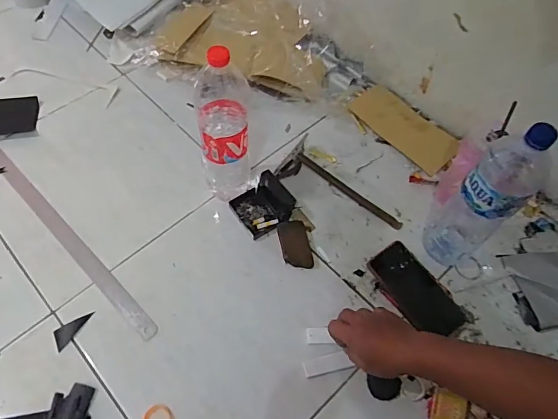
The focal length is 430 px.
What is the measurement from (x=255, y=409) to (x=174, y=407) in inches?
4.83

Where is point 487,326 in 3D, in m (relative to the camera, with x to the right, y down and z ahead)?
(0.350, 0.196, 0.740)

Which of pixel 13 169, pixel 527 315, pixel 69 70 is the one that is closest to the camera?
pixel 527 315

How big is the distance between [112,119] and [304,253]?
51.2 cm

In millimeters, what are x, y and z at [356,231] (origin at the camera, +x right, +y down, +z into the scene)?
(145, 42, 816)

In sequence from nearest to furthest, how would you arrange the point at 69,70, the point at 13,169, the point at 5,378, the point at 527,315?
the point at 5,378, the point at 527,315, the point at 13,169, the point at 69,70

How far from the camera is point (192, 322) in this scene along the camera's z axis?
2.350 ft

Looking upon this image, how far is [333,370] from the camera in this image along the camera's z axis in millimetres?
677

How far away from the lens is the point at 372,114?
101.5cm

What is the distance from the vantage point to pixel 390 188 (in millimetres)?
878

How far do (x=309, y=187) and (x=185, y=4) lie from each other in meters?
0.539

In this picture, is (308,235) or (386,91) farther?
(386,91)

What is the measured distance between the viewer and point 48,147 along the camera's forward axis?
0.880m

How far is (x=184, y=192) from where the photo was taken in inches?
32.96

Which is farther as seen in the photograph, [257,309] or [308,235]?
[308,235]

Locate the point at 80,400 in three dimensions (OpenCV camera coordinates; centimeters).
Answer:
(-29.7, 28.6, 63.5)

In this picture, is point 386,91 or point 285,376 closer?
point 285,376

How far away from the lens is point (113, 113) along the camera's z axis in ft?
3.056

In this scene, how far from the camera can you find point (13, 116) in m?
0.907

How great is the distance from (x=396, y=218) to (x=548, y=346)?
0.324 metres

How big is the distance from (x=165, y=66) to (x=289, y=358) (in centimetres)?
71.0

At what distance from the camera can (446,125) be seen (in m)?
0.924

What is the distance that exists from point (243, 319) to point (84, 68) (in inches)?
27.74
